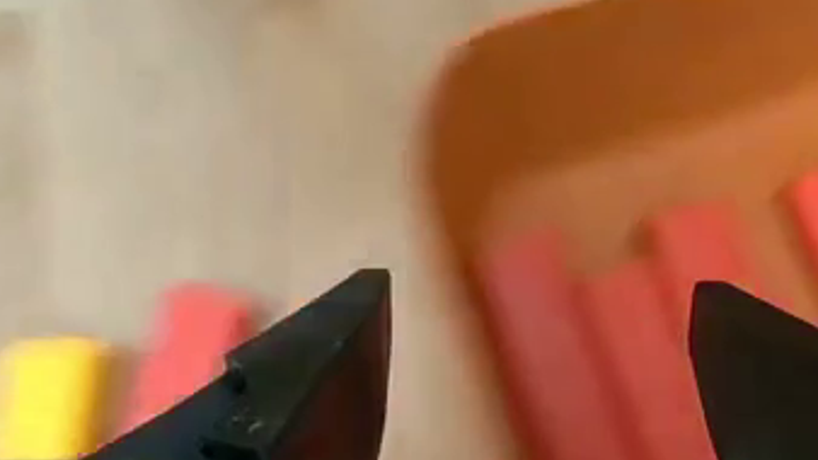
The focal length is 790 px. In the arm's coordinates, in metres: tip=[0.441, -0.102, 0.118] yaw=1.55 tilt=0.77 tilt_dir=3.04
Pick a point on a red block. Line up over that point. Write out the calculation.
Red block: at (557, 381)
Spot straight below the gripper: (498, 417)
Error right in the picture ~ 0.014 m
Error up in the picture ~ 0.008 m
Picture right, in the arm's axes = (cos(yaw), sin(yaw)) = (cos(1.55), sin(1.55)) = (0.021, 1.000)
Picture up, in the arm's axes = (-sin(yaw), cos(yaw)) = (-1.000, 0.021)
Move = error right * picture right + error up * picture up = 0.014 * (0.021, 1.000) + 0.008 * (-1.000, 0.021) = (-0.008, 0.014) m
Goal = tip + move = (0.441, -0.102) + (-0.008, 0.014) = (0.433, -0.088) m
Length of the move = sqrt((-0.008)**2 + 0.014**2) = 0.016 m
Lined up before the move (within 0.02 m)? 0.016 < 0.02, so yes
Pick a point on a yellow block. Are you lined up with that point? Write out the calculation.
Yellow block: at (39, 415)
Spot straight below the gripper: (498, 417)
Error right in the picture ~ -0.116 m
Error up in the picture ~ -0.002 m
Picture right, in the arm's axes = (cos(yaw), sin(yaw)) = (cos(1.55), sin(1.55)) = (0.021, 1.000)
Picture up, in the arm's axes = (-sin(yaw), cos(yaw)) = (-1.000, 0.021)
Move = error right * picture right + error up * picture up = -0.116 * (0.021, 1.000) + (-0.002) * (-1.000, 0.021) = (0.000, -0.116) m
Goal = tip + move = (0.441, -0.102) + (0.000, -0.116) = (0.441, -0.218) m
Length of the move = sqrt(0.000**2 + (-0.116)**2) = 0.116 m
Lined up (within 0.02 m)? 0.116 >= 0.02, so no
